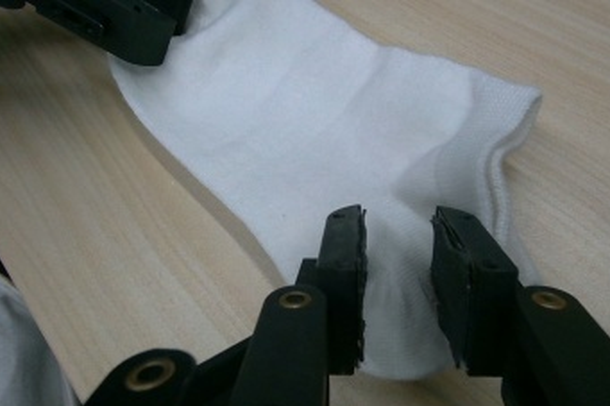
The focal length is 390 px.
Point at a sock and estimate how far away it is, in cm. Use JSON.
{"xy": [326, 115], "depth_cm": 13.2}
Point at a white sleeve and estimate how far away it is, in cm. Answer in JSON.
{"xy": [13, 367], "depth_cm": 15.3}
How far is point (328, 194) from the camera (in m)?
0.113
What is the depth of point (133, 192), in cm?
14.5
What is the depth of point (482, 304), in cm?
6.9
